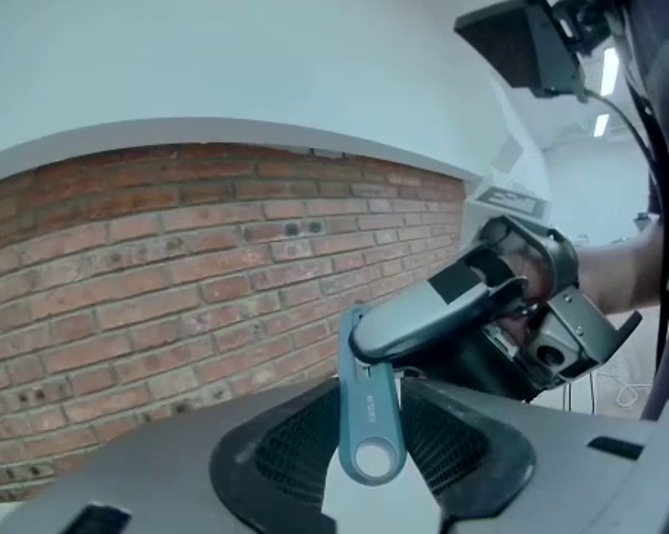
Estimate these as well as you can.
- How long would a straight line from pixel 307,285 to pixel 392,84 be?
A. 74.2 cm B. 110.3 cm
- A
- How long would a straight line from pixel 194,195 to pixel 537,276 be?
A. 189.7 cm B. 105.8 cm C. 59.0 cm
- C
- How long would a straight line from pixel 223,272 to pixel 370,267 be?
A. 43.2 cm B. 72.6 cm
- A
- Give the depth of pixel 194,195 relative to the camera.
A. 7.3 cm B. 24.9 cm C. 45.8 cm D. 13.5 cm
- C
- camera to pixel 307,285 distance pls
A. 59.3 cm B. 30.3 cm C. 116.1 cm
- A
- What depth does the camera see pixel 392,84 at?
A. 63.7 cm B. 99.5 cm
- A
